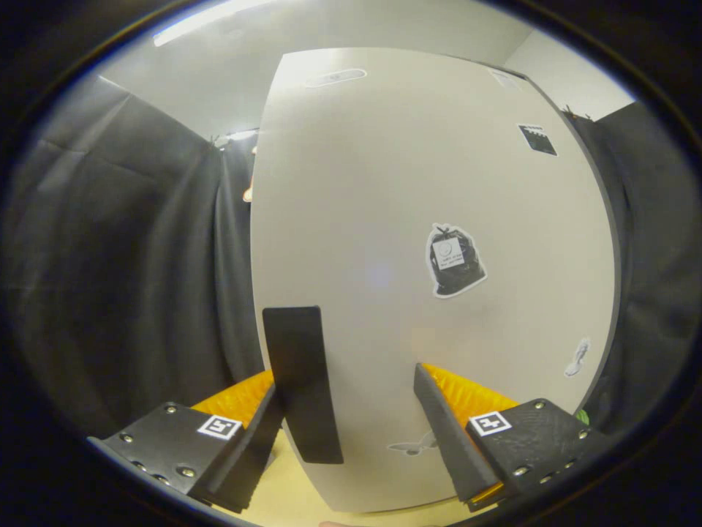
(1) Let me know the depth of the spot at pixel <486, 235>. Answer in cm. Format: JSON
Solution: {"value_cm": 14.4}
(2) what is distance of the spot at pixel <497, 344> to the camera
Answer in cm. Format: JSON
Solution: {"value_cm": 13.6}
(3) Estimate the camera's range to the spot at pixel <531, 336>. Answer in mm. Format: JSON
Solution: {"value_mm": 135}
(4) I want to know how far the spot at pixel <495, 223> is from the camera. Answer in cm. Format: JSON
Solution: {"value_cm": 14.5}
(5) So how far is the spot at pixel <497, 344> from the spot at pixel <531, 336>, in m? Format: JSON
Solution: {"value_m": 0.034}
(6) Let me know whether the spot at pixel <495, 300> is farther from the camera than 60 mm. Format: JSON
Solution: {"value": true}
